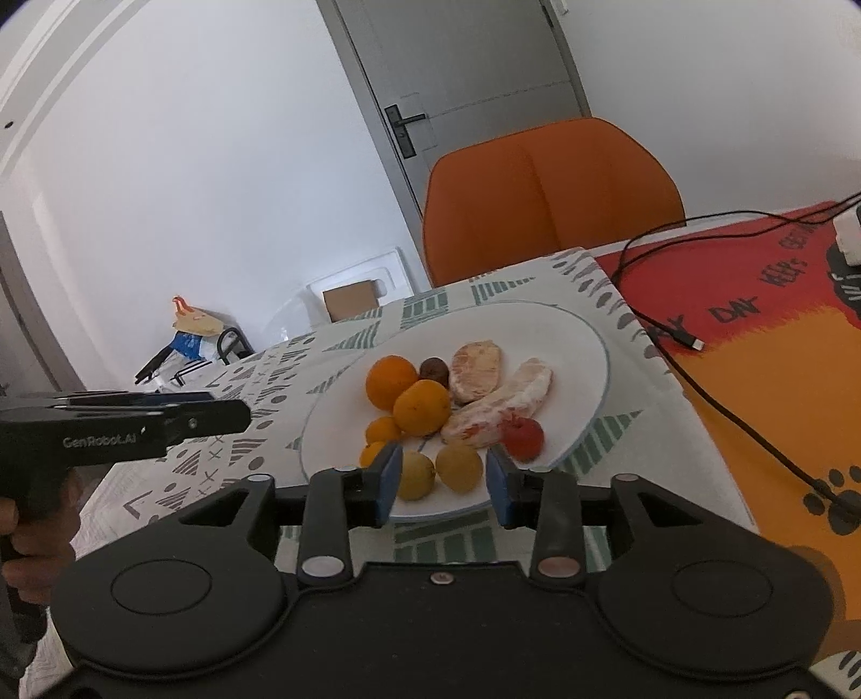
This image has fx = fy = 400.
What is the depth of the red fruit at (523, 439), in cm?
22.7
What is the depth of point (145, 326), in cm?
188.7
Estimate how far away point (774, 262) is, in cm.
30.3
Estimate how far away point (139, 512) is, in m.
0.309
